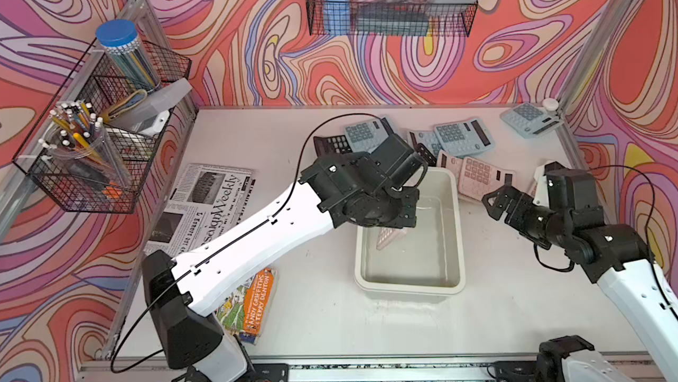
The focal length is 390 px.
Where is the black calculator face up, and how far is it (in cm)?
(330, 146), 109.9 cm
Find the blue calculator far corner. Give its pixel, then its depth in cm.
(528, 120), 116.7 cm
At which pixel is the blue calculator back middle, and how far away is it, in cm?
(465, 138), 111.0 cm
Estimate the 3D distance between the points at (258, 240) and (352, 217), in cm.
11.7
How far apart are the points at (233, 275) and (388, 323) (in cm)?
51.5
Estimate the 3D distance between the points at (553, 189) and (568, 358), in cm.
28.5
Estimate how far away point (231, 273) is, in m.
0.422
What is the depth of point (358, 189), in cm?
46.8
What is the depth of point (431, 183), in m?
0.906
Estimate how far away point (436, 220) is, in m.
0.962
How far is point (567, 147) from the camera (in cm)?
115.4
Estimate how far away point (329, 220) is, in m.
0.455
